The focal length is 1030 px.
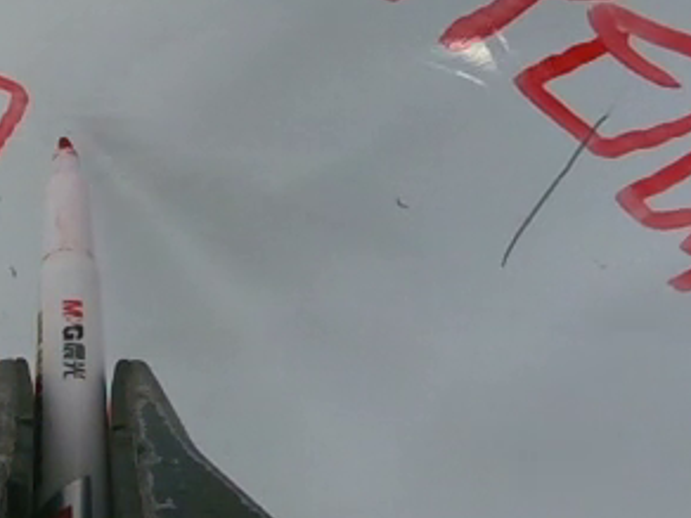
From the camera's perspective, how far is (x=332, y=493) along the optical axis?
0.235 metres

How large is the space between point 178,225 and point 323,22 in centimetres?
5.4

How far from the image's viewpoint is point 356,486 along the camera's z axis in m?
0.232

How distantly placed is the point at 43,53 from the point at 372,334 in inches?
3.20

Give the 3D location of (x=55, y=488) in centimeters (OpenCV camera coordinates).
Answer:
(-2.9, 2.3, 10.0)

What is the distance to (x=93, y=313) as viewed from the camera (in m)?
0.145

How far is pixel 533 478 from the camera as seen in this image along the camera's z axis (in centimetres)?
21.5

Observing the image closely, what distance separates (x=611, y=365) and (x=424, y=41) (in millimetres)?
68

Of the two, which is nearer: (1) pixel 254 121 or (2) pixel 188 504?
(2) pixel 188 504

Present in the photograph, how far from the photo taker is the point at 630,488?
0.210 metres

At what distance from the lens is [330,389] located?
214mm

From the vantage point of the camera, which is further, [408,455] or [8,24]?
[408,455]

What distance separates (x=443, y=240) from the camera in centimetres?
18.3

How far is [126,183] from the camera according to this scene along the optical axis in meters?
0.192

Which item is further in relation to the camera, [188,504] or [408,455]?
[408,455]

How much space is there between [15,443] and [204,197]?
94 mm

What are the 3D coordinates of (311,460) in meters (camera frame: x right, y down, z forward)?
(-0.008, 0.044, 0.230)
